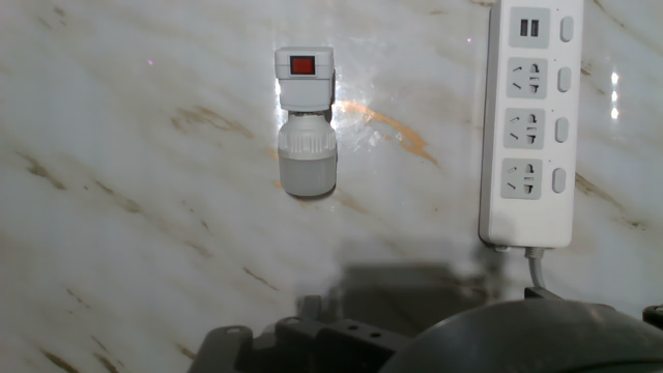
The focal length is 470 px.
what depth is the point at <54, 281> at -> Around 0.429 m
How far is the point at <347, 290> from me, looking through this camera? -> Around 0.429 m
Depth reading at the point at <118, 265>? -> Around 0.428 m
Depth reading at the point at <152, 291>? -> Around 0.429 m
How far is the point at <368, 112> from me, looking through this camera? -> Around 0.426 m
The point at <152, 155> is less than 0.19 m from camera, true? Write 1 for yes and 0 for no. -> 0
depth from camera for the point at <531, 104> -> Around 0.393 m
